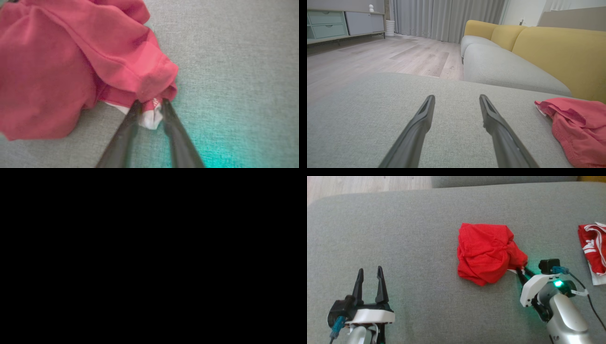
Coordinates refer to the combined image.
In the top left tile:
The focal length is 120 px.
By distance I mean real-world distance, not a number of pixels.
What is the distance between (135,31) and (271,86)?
12.1cm

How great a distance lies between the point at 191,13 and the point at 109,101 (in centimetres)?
14.7

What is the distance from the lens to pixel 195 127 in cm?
9.0

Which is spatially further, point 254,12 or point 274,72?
point 254,12

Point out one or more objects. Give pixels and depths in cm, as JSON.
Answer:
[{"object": "white hem", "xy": [149, 119], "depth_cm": 8.7}]

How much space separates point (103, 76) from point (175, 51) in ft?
0.257

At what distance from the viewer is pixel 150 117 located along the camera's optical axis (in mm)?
87

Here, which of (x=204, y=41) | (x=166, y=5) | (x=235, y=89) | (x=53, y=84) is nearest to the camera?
(x=53, y=84)

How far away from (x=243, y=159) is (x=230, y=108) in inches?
1.44

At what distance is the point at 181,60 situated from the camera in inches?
4.51

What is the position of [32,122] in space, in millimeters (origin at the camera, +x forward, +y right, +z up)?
(75, -80, -20)

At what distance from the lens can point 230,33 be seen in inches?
4.74

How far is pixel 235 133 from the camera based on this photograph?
0.084 metres

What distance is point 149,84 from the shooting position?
3.20 inches

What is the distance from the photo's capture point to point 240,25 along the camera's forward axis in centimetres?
12.3

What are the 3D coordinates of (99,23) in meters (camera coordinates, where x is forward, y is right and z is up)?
(0.072, -0.032, 0.044)

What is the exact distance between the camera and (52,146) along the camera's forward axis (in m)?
0.106

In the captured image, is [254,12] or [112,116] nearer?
[112,116]
